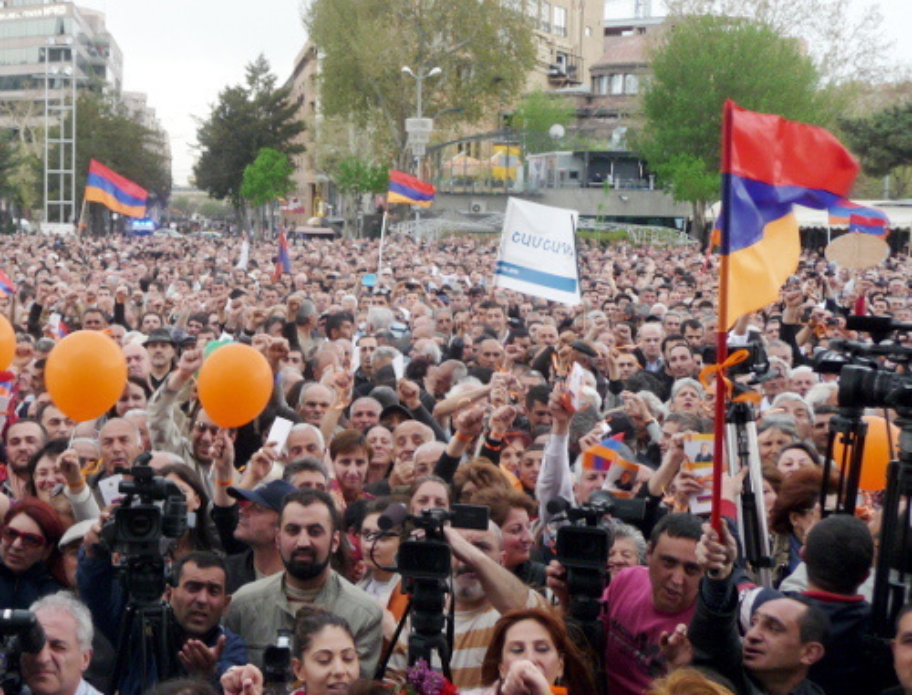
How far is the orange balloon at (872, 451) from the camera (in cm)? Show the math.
Opposite edges: (866, 415), (866, 491)
Physical span ≈ 35.0 cm
Span in the image = 491 - 415 = 76 px
Focal length ≈ 1390 px
Distance = focal length × physical span / span in the image = 1390 × 35.0 / 76 = 640.1 cm
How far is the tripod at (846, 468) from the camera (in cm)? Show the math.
Opposite edges: (850, 408), (836, 512)
Physical span ≈ 32.6 cm
Span in the image = √((850 - 836)² + (512 - 408)²) = 105 px
Distance = focal length × physical span / span in the image = 1390 × 32.6 / 105 = 431.6 cm
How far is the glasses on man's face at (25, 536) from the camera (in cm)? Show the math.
Opposite edges: (1, 533), (45, 544)
Physical span ≈ 18.0 cm
Span in the image = √((45 - 1)² + (544 - 533)²) = 45 px
Distance = focal length × physical span / span in the image = 1390 × 18.0 / 45 = 556.0 cm
